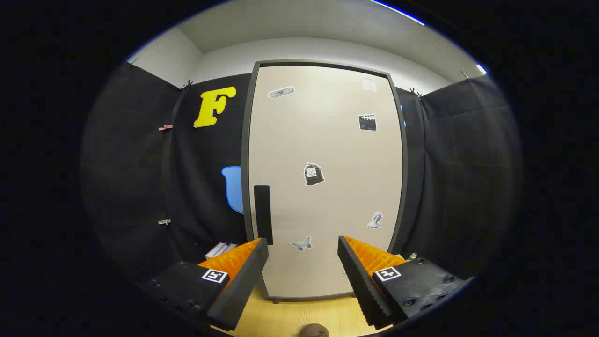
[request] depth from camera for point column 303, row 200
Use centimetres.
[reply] 33.5 centimetres
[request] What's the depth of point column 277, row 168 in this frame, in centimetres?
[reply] 33.3 centimetres
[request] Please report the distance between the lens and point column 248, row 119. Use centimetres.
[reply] 32.5 centimetres
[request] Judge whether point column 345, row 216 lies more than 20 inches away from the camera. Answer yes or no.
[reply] no
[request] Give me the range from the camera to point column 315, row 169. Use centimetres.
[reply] 33.2 centimetres
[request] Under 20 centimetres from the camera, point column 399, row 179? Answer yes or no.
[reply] no
